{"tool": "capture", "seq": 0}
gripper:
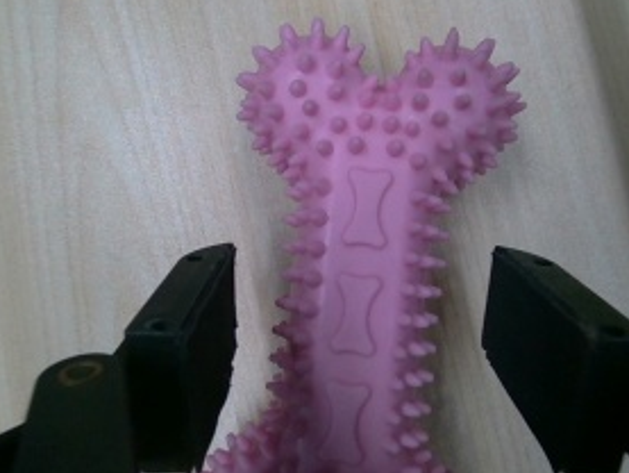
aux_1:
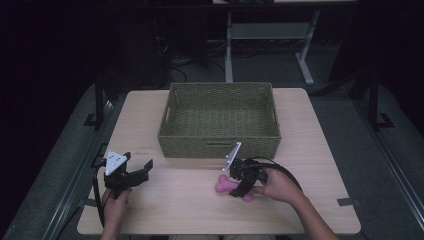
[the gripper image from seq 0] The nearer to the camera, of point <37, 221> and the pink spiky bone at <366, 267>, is the pink spiky bone at <366, 267>.
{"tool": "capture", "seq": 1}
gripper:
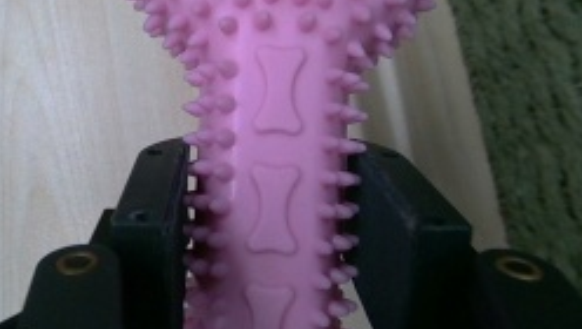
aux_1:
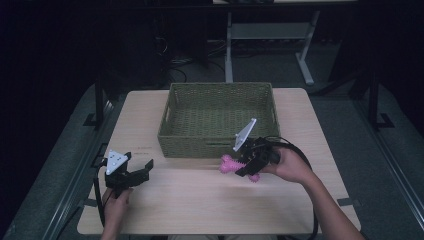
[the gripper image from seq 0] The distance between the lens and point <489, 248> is 12.2cm.
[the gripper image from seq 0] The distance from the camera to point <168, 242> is 12.8cm.
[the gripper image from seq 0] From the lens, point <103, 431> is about 5.4cm away.
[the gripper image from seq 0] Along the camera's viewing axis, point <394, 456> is 9.6cm out.
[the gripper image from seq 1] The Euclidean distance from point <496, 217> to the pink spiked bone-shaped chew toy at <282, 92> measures 15.0cm.
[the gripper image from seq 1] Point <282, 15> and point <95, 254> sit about 4.4cm from each other.
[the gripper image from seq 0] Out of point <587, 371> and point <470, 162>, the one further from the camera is point <470, 162>.
